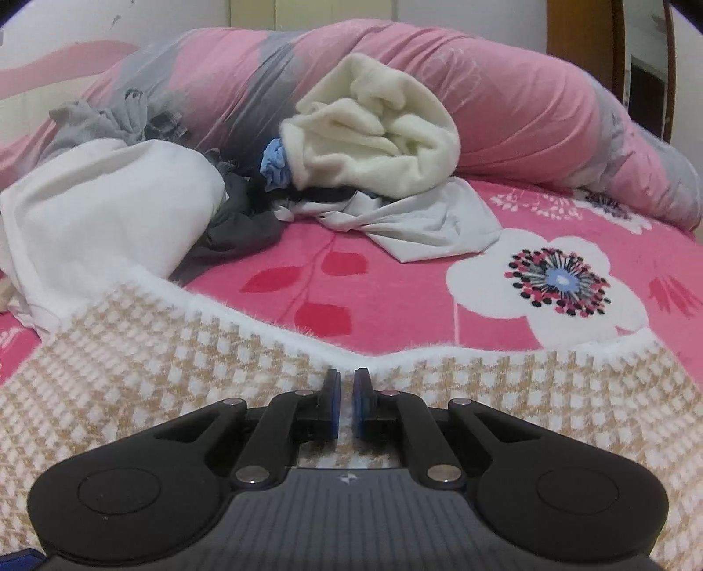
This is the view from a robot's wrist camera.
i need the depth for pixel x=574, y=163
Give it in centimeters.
47 cm.
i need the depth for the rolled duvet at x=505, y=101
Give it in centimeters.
40 cm.
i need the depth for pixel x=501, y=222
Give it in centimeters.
40 cm.
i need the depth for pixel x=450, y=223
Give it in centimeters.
35 cm.
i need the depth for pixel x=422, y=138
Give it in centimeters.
37 cm.
